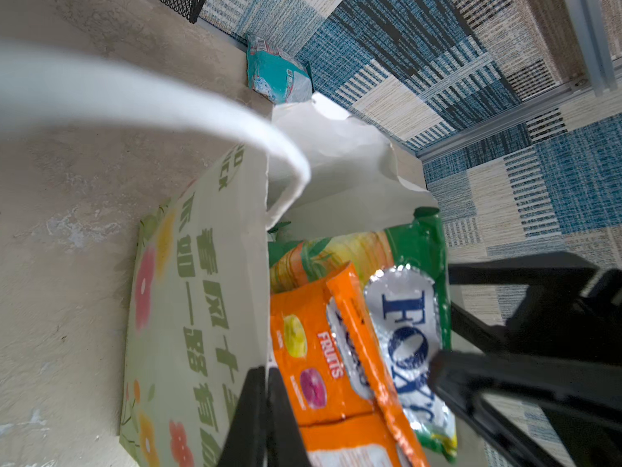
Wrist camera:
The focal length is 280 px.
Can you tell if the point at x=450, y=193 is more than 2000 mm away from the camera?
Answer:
no
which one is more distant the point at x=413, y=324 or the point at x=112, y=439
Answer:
point at x=112, y=439
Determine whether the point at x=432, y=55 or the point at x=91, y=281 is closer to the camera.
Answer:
point at x=91, y=281
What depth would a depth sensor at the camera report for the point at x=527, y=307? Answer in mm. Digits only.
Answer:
167
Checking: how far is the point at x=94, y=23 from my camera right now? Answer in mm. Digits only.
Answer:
302
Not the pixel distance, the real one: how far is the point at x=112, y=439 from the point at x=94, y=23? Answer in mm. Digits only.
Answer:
444
